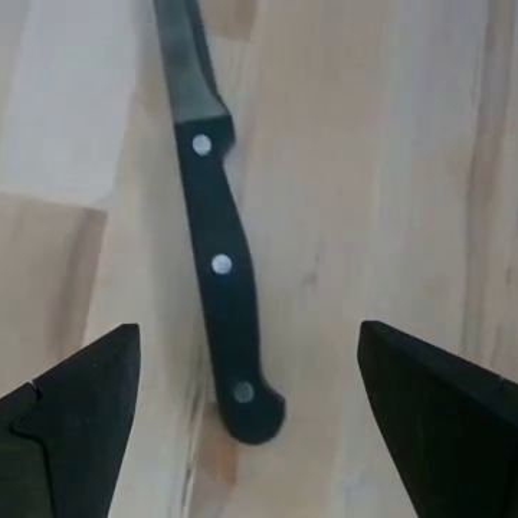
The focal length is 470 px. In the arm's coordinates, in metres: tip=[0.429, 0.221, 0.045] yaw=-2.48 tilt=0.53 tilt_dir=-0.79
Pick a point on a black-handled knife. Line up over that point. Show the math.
Black-handled knife: at (251, 402)
Spot straight below the gripper: (255, 338)
Error right in the picture: about -0.001 m
Error up in the picture: about -0.019 m
Picture right, in the arm's axes = (cos(yaw), sin(yaw)) = (cos(-2.48), sin(-2.48)) = (-0.789, -0.614)
Picture up, in the arm's axes = (-sin(yaw), cos(yaw)) = (0.614, -0.789)
Move = error right * picture right + error up * picture up = -0.001 * (-0.789, -0.614) + (-0.019) * (0.614, -0.789) = (-0.011, 0.016) m
Target = tip + move = (0.429, 0.221) + (-0.011, 0.016) = (0.418, 0.237) m
Distance to move = sqrt((-0.011)^2 + 0.016^2) = 0.019 m
Lined up to begin with (within 0.02 m)? 0.019 < 0.02, so yes
